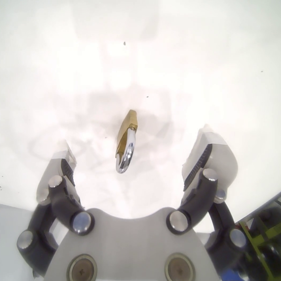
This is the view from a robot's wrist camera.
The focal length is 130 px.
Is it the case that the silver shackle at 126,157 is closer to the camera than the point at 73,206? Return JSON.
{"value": false}

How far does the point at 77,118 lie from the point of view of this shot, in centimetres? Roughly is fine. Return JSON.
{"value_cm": 15}

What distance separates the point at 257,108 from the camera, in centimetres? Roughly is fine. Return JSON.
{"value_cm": 15}

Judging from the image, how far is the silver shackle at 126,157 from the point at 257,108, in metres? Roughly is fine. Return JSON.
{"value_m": 0.17}

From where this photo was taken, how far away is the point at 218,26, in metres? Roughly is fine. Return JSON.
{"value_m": 0.10}

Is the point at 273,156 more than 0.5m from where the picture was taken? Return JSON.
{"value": false}

